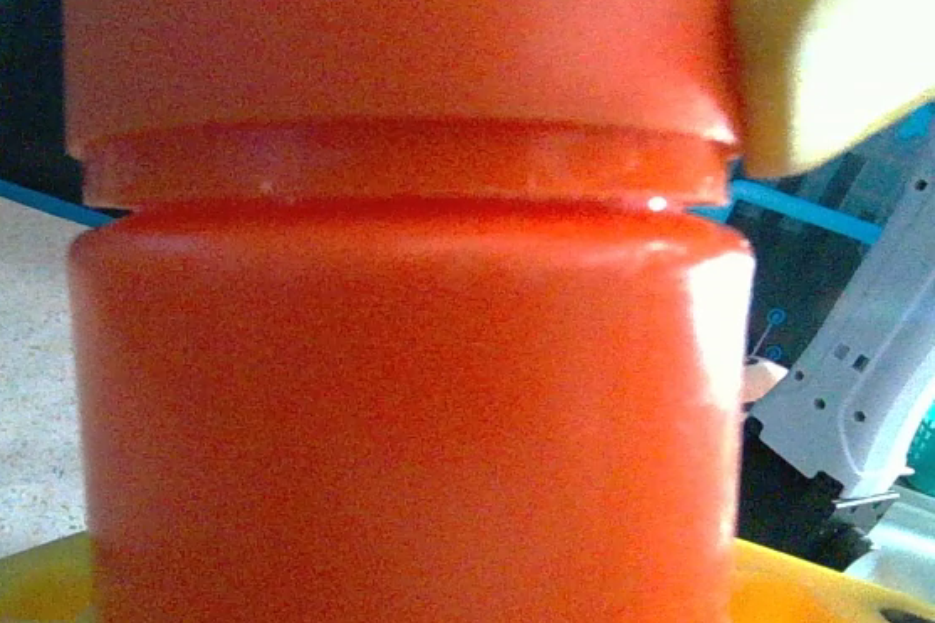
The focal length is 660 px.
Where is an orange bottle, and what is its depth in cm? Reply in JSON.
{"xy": [410, 323], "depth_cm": 4.5}
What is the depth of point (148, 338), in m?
0.049
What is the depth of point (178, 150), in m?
0.050
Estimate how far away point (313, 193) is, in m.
0.047
